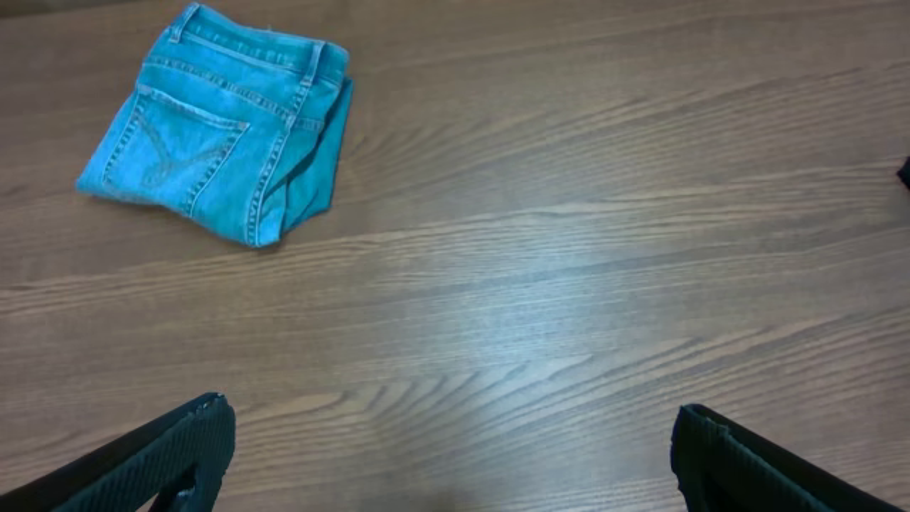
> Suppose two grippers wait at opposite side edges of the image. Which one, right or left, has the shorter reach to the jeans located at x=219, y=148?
left
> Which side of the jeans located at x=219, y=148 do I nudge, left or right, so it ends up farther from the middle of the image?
right
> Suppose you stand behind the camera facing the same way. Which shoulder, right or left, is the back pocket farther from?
right
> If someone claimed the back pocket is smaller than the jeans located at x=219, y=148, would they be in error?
no
